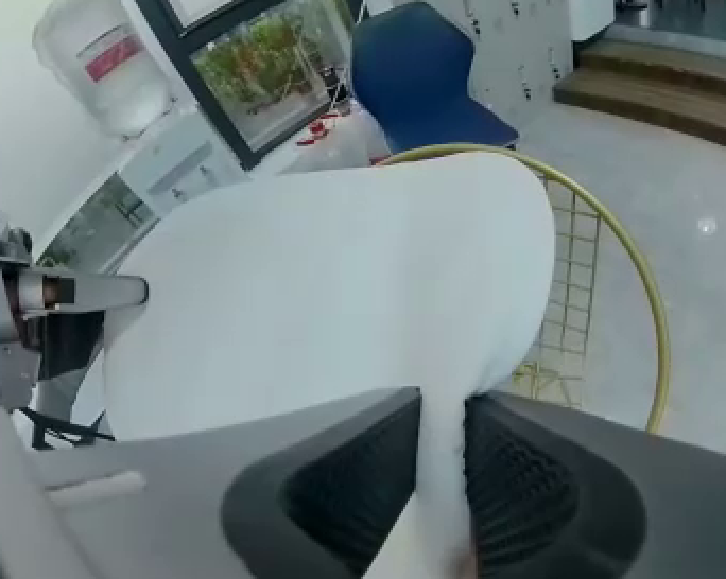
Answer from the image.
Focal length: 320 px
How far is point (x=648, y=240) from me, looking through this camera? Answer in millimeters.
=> 790 mm
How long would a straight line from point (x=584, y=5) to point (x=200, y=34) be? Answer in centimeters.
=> 196.3 cm
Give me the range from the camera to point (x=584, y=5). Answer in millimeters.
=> 1037 mm
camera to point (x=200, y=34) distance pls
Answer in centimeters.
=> 111.7 cm
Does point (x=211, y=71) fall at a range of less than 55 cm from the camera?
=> no
